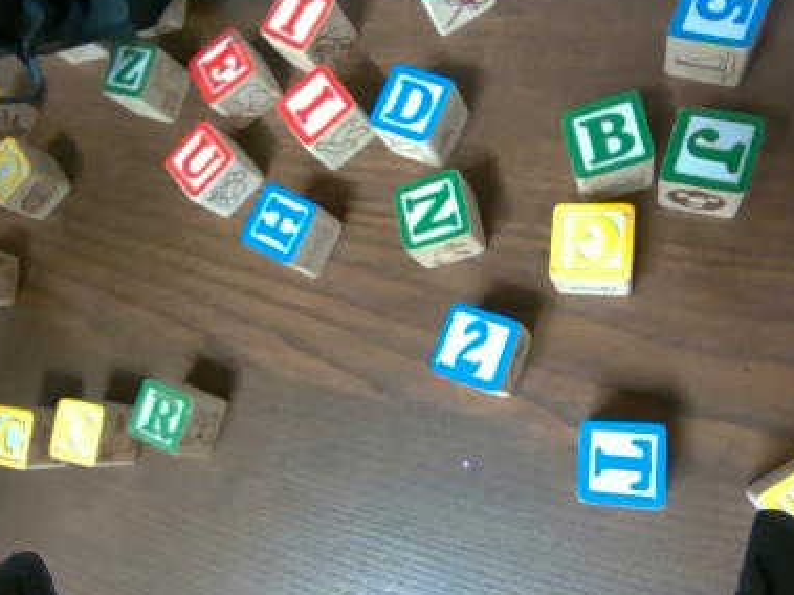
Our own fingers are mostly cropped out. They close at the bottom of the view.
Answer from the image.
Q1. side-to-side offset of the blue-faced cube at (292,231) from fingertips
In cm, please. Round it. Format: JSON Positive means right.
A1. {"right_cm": -4}

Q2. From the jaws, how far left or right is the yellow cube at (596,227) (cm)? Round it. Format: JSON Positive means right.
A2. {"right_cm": 8}

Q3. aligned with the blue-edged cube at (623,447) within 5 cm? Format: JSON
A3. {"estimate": false}

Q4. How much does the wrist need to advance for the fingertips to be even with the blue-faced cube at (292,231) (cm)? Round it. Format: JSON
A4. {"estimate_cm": 23}

